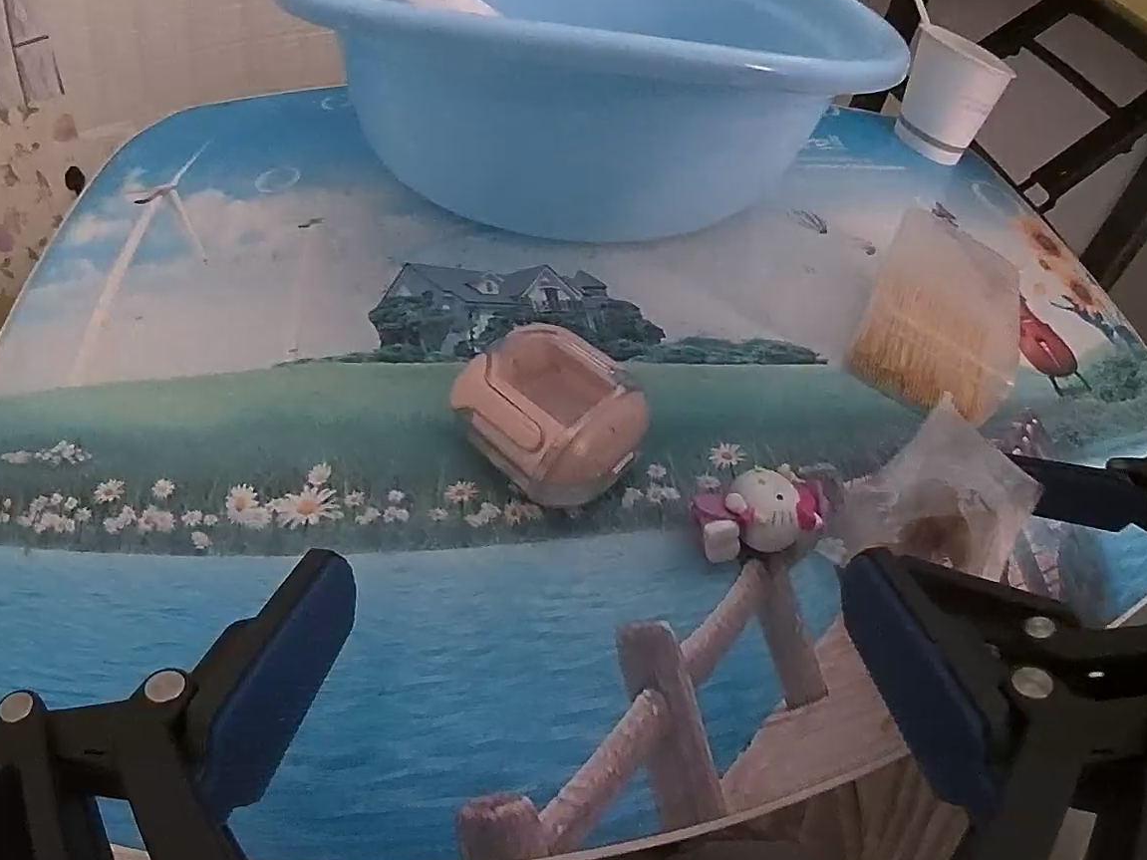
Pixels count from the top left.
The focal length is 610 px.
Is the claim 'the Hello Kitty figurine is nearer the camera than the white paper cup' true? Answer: Yes.
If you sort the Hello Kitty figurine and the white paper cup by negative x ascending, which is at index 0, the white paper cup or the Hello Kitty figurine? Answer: The white paper cup.
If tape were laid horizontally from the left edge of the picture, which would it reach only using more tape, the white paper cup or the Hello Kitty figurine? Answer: The white paper cup.
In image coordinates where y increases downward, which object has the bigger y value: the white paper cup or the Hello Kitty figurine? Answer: The Hello Kitty figurine.
